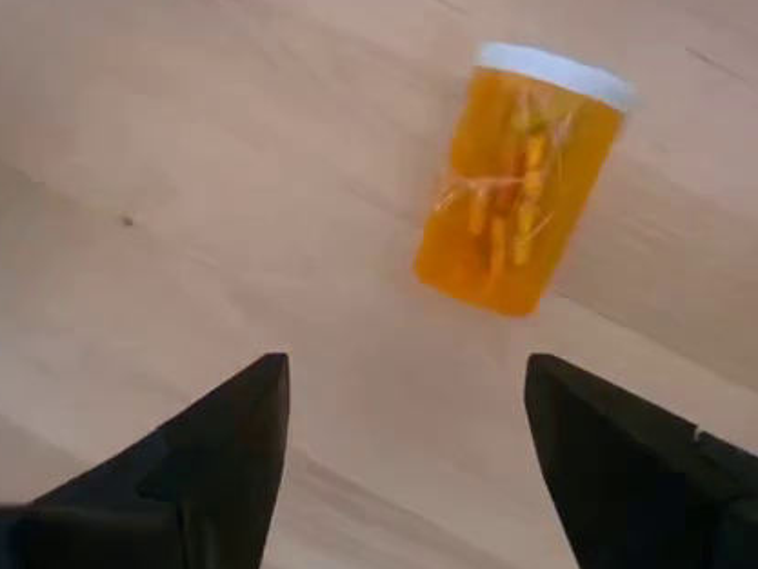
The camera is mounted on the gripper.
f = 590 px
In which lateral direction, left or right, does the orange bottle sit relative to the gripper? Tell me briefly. Easy: right.
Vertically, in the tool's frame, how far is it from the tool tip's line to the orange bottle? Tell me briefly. Target offset 2.6 centimetres up.
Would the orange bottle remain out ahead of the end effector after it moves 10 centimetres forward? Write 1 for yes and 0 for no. 0
